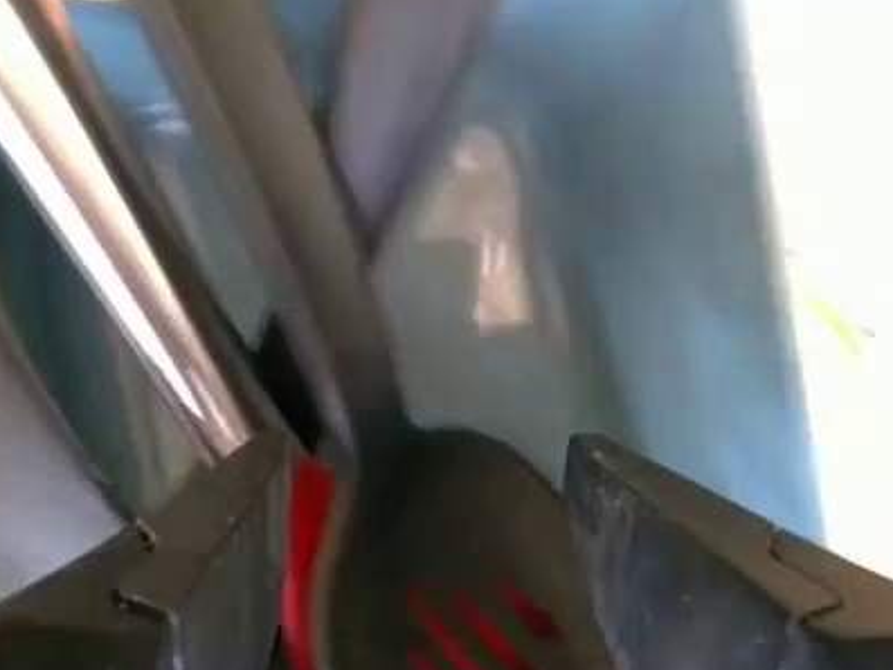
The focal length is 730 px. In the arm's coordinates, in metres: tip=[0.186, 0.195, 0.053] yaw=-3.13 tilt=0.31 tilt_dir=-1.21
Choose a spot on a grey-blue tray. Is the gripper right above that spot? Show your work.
Grey-blue tray: pixel (597, 279)
Where the gripper would land: (441, 397)
Gap right in the picture ≈ 0.036 m
Gap up in the picture ≈ 0.029 m
Picture right, in the arm's axes = (cos(yaw), sin(yaw)) = (cos(-3.13), sin(-3.13)) = (-1.000, -0.012)
Picture up, in the arm's axes = (-sin(yaw), cos(yaw)) = (0.012, -1.000)
Move = gap right * picture right + gap up * picture up = 0.036 * (-1.000, -0.012) + 0.029 * (0.012, -1.000) = (-0.036, -0.029) m
New position = tip + move = (0.186, 0.195) + (-0.036, -0.029) = (0.150, 0.166) m
Length of the move = sqrt((-0.036)^2 + (-0.029)^2) = 0.046 m
Lined up (within 0.02 m)? 0.046 >= 0.02, so no
